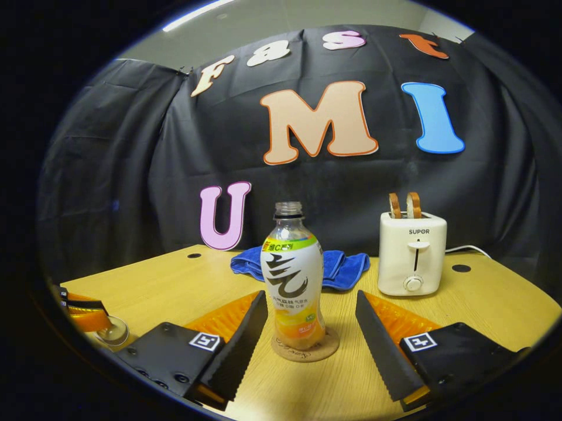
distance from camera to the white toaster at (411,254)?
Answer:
Approximately 25 cm.
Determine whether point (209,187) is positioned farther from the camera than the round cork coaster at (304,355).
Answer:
Yes.
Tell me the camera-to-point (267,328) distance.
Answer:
Approximately 25 cm.
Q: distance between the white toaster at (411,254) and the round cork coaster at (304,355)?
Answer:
Approximately 25 cm.
